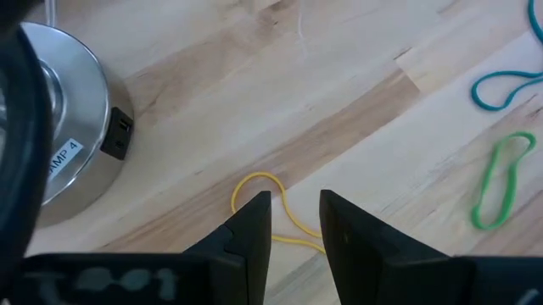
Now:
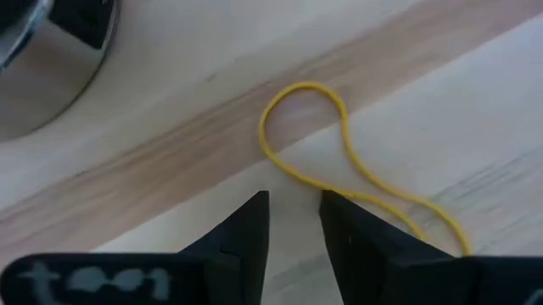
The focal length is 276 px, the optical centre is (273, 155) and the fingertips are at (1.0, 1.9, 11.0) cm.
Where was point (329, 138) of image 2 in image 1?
[276, 205]
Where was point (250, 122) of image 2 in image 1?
[225, 199]
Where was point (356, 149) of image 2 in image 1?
[292, 211]
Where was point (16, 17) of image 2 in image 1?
[82, 148]
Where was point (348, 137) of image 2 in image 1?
[286, 203]
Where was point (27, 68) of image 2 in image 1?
[83, 179]
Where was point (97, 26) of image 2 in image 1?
[123, 147]
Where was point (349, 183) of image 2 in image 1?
[291, 233]
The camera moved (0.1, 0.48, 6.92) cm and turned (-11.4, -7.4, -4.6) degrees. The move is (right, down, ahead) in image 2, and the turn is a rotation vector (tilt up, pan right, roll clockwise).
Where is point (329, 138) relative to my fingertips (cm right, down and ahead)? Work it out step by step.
In image 1: (276, 205)
Lens distortion: small
Corrected for the turn = (276, 205) rotated by (11.4, 7.4, 4.6) degrees = (310, 151)
Shift in x = 310 - 329 = -19 px
Pixels from centre = 310 - 273 = 37 px
Depth = (focal length * move right - pixels from centre * move ahead) / shift = (276 * 0.1 - 37 * 6.92) / (-19) = (27.6 - 256.04) / (-19) = -228.44 / (-19) = 12.0 cm
Right of the camera = (x - centre x) * depth / focal length = (329 - 273) * 12.0 / 276 = 2.4 cm
Down from the camera = (y - centre y) * depth / focal length = (138 - 155) * 12.0 / 276 = -0.7 cm
From the fingertips = (right, down, depth) - fingertips = (2.4, -0.7, 12.0) - (1.0, 1.9, 11.0) = (1.4, -2.6, 1.0) cm
Between the fingers? no
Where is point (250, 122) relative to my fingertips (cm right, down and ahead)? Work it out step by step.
In image 1: (225, 199)
Lens distortion: small
Corrected for the turn = (225, 199) rotated by (11.4, 7.4, 4.6) degrees = (260, 141)
Shift in y = 141 - 122 = 19 px
Pixels from centre = 141 - 155 = -14 px
Depth = (focal length * move down - pixels from centre * move ahead) / shift = (276 * 0.48 - (-14) * 6.92) / 19 = (132.48 - (-96.88)) / 19 = 229.36 / 19 = 12.1 cm
Right of the camera = (x - centre x) * depth / focal length = (250 - 273) * 12.1 / 276 = -1.0 cm
Down from the camera = (y - centre y) * depth / focal length = (122 - 155) * 12.1 / 276 = -1.4 cm
From the fingertips = (right, down, depth) - fingertips = (-1.0, -1.4, 12.1) - (1.0, 1.9, 11.0) = (-2.0, -3.3, 1.1) cm
Between the fingers? no
